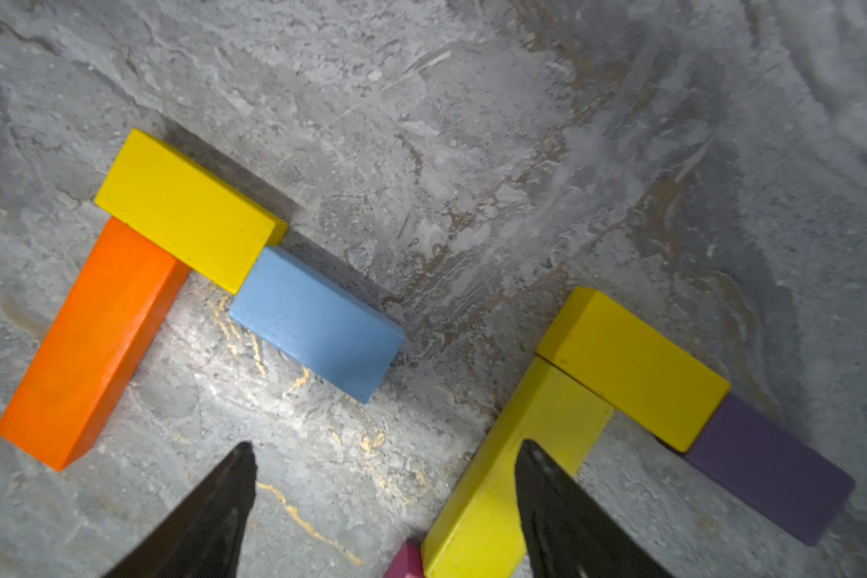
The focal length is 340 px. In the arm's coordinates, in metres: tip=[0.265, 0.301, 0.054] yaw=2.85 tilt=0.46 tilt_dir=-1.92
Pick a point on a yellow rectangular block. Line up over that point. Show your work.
Yellow rectangular block: at (599, 342)
Where the gripper would land: (387, 400)
Error right in the picture ≈ 0.076 m
Error up in the picture ≈ 0.027 m
Picture right, in the arm's axes = (cos(yaw), sin(yaw)) = (cos(2.85), sin(2.85)) = (-0.958, 0.287)
Picture up, in the arm's axes = (-sin(yaw), cos(yaw)) = (-0.287, -0.958)
Move = error right * picture right + error up * picture up = 0.076 * (-0.958, 0.287) + 0.027 * (-0.287, -0.958) = (-0.081, -0.004) m
New position = tip + move = (0.265, 0.301) + (-0.081, -0.004) = (0.184, 0.297) m
Length of the move = sqrt((-0.081)^2 + (-0.004)^2) = 0.081 m
Lined up before moving (within 0.02 m)? 0.081 >= 0.02, so no
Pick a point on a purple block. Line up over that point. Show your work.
Purple block: at (766, 468)
Where the gripper would land: (387, 400)
Error right in the picture ≈ 0.141 m
Error up in the picture ≈ -0.016 m
Picture right, in the arm's axes = (cos(yaw), sin(yaw)) = (cos(2.85), sin(2.85)) = (-0.958, 0.287)
Picture up, in the arm's axes = (-sin(yaw), cos(yaw)) = (-0.287, -0.958)
Move = error right * picture right + error up * picture up = 0.141 * (-0.958, 0.287) + (-0.016) * (-0.287, -0.958) = (-0.130, 0.056) m
New position = tip + move = (0.265, 0.301) + (-0.130, 0.056) = (0.135, 0.357) m
Length of the move = sqrt((-0.130)^2 + 0.056^2) = 0.142 m
Lined up before moving (within 0.02 m)? 0.142 >= 0.02, so no
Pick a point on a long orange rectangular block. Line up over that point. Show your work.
Long orange rectangular block: at (129, 281)
Where the gripper would land: (387, 400)
Error right in the picture ≈ -0.095 m
Error up in the picture ≈ 0.047 m
Picture right, in the arm's axes = (cos(yaw), sin(yaw)) = (cos(2.85), sin(2.85)) = (-0.958, 0.287)
Picture up, in the arm's axes = (-sin(yaw), cos(yaw)) = (-0.287, -0.958)
Move = error right * picture right + error up * picture up = -0.095 * (-0.958, 0.287) + 0.047 * (-0.287, -0.958) = (0.078, -0.072) m
New position = tip + move = (0.265, 0.301) + (0.078, -0.072) = (0.343, 0.229) m
Length of the move = sqrt(0.078^2 + (-0.072)^2) = 0.106 m
Lined up before moving (within 0.02 m)? 0.106 >= 0.02, so no
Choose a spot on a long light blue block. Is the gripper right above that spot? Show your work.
Long light blue block: at (290, 304)
Where the gripper would land: (387, 400)
Error right in the picture ≈ -0.036 m
Error up in the picture ≈ 0.039 m
Picture right, in the arm's axes = (cos(yaw), sin(yaw)) = (cos(2.85), sin(2.85)) = (-0.958, 0.287)
Picture up, in the arm's axes = (-sin(yaw), cos(yaw)) = (-0.287, -0.958)
Move = error right * picture right + error up * picture up = -0.036 * (-0.958, 0.287) + 0.039 * (-0.287, -0.958) = (0.023, -0.048) m
New position = tip + move = (0.265, 0.301) + (0.023, -0.048) = (0.288, 0.253) m
Length of the move = sqrt(0.023^2 + (-0.048)^2) = 0.053 m
Lined up (within 0.02 m)? 0.053 >= 0.02, so no
